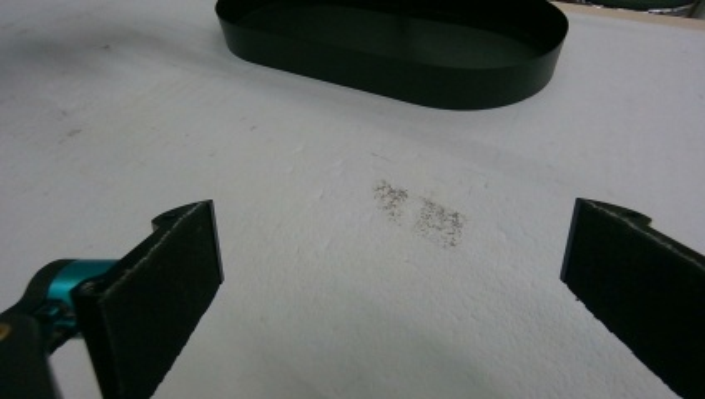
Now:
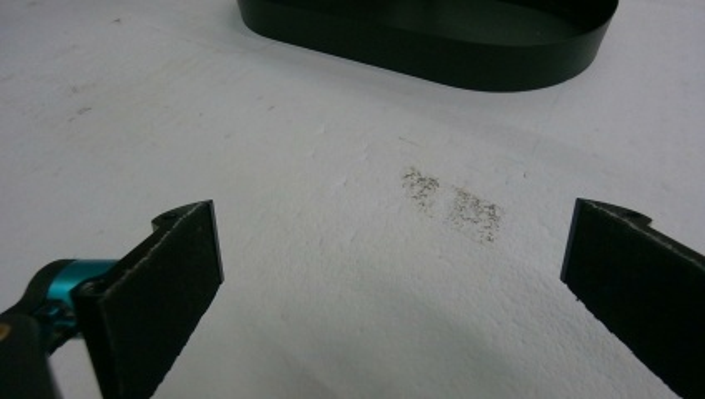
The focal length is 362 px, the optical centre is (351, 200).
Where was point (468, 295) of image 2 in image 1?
[431, 294]
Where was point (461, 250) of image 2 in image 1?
[426, 254]
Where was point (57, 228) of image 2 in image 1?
[48, 244]
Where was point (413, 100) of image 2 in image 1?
[385, 119]
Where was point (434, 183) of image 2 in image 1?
[403, 195]
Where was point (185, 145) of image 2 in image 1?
[171, 164]
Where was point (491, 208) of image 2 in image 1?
[454, 216]
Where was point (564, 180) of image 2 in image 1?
[521, 189]
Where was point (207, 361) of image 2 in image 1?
[191, 362]
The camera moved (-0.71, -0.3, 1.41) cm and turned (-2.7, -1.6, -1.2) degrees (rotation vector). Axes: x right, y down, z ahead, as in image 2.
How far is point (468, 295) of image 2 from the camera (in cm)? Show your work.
In image 1: (431, 294)
Lens distortion: small
Without the rotation = (431, 294) rotated by (2.7, 1.6, 1.2) degrees = (439, 278)
Parallax in x = 439 - 468 = -29 px
Pixels from centre = 439 - 351 = 88 px
Depth = (focal length * move right - pixels from centre * move ahead) / parallax = (362 * (-0.71) - 88 * 1.41) / (-29) = (-257.02 - 124.08) / (-29) = -381.1 / (-29) = 13.1 cm
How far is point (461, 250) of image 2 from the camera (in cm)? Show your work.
In image 1: (426, 254)
Lens distortion: small
Without the rotation = (426, 254) rotated by (2.7, 1.6, 1.2) degrees = (435, 239)
Parallax in x = 435 - 461 = -26 px
Pixels from centre = 435 - 351 = 84 px
Depth = (focal length * move right - pixels from centre * move ahead) / parallax = (362 * (-0.71) - 84 * 1.41) / (-26) = (-257.02 - 118.44) / (-26) = -375.46 / (-26) = 14.4 cm
